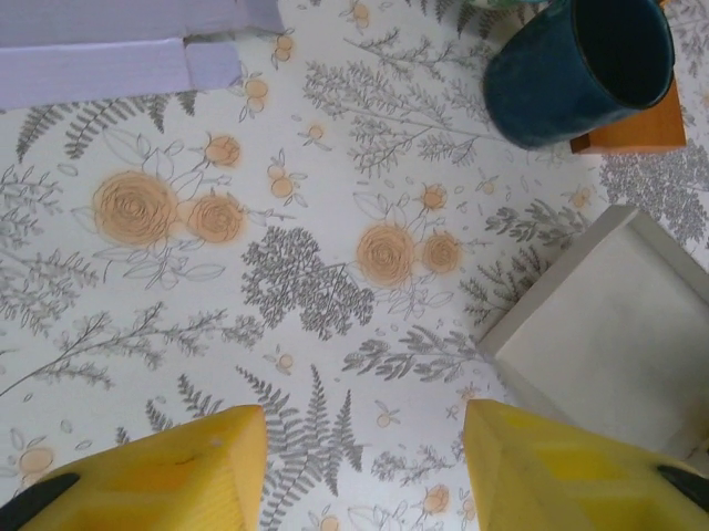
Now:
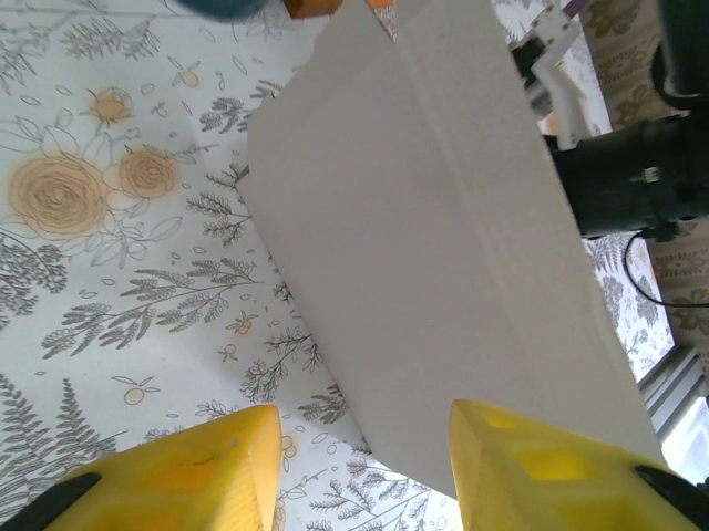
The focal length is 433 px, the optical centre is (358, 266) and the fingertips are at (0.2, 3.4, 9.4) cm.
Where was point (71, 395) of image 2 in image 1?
[348, 403]
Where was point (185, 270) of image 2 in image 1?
[443, 336]
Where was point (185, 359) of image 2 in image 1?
[423, 405]
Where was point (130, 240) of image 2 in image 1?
[416, 301]
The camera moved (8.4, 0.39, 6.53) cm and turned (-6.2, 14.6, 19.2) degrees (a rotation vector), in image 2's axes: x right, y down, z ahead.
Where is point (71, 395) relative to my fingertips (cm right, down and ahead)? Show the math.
In image 1: (348, 403)
Lens distortion: small
Corrected for the turn = (348, 403) rotated by (6.2, -14.6, -19.2) degrees = (277, 370)
Disparity in x = 277 - 71 = 206 px
Pixels from centre = 277 - 358 = -81 px
Depth = (focal length × move right - pixels from centre × move ahead) / disparity = (433 × 8.4 - (-81) × 6.53) / 206 = (3637.2 - (-528.93)) / 206 = 4166.13 / 206 = 20.2 cm
Right of the camera ≈ -13.6 cm
Down from the camera ≈ 6.1 cm
Offset = (right, down, depth) - fingertips = (-13.6, 6.1, 20.2) - (0.2, 3.4, 9.4) = (-13.8, 2.7, 10.8) cm
Between the fingers? no
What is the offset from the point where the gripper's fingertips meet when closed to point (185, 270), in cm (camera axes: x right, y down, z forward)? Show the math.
In image 1: (443, 336)
Lens distortion: small
Corrected for the turn = (443, 336) rotated by (6.2, -14.6, -19.2) degrees = (343, 275)
Disparity in x = 343 - 185 = 158 px
Pixels from centre = 343 - 358 = -15 px
Depth = (focal length × move right - pixels from centre × move ahead) / disparity = (433 × 8.4 - (-15) × 6.53) / 158 = (3637.2 - (-97.95)) / 158 = 3735.15 / 158 = 23.6 cm
Right of the camera = (x - centre x) × depth / focal length = (185 - 358) × 23.6 / 433 = -9.4 cm
Down from the camera = (y - centre y) × depth / focal length = (270 - 266) × 23.6 / 433 = 0.2 cm
Offset = (right, down, depth) - fingertips = (-9.4, 0.2, 23.6) - (0.2, 3.4, 9.4) = (-9.6, -3.2, 14.2) cm
Between the fingers? no
